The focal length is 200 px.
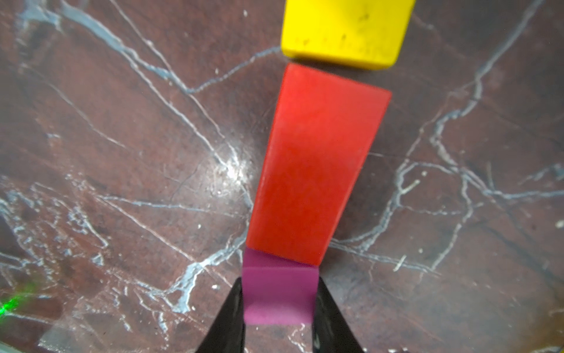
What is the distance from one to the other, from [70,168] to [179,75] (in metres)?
0.068

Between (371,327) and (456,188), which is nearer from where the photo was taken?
(456,188)

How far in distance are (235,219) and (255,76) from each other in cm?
5.6

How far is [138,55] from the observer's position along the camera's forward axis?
0.069 m

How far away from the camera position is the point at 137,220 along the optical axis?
0.314 feet

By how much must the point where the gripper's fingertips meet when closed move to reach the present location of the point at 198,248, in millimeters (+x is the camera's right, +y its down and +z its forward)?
(-40, -16, 3)

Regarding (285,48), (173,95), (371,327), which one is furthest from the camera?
(371,327)

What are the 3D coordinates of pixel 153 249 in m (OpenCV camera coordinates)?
(-0.063, 0.036, 0.101)

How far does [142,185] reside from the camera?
0.088 m

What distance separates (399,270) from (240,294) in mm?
72

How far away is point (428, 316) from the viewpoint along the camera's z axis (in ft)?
0.325

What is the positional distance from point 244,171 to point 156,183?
0.133 ft

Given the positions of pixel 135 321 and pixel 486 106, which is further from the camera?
pixel 135 321

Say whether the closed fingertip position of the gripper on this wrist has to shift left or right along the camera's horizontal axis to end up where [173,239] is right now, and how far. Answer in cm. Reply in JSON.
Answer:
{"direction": "left", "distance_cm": 5.2}

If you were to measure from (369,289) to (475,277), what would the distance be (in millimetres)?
45

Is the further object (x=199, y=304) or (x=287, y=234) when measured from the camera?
(x=199, y=304)

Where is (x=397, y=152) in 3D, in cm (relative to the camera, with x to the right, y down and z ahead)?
(4.4, -0.7, 7.2)

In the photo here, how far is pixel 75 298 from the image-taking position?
0.401ft

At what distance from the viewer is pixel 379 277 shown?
93mm

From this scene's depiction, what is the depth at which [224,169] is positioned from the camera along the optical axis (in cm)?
8.1

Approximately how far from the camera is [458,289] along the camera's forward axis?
0.299 feet

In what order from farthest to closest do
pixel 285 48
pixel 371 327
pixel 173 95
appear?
pixel 371 327 → pixel 173 95 → pixel 285 48

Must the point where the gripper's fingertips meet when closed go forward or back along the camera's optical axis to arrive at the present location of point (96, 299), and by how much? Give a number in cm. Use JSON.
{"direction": "forward", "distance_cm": 2.5}

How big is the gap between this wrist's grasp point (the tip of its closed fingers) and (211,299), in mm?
43

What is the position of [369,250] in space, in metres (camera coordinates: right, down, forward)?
(0.041, 0.032, 0.088)

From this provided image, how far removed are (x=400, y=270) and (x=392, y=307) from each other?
23mm

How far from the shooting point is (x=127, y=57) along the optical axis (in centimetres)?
7.0
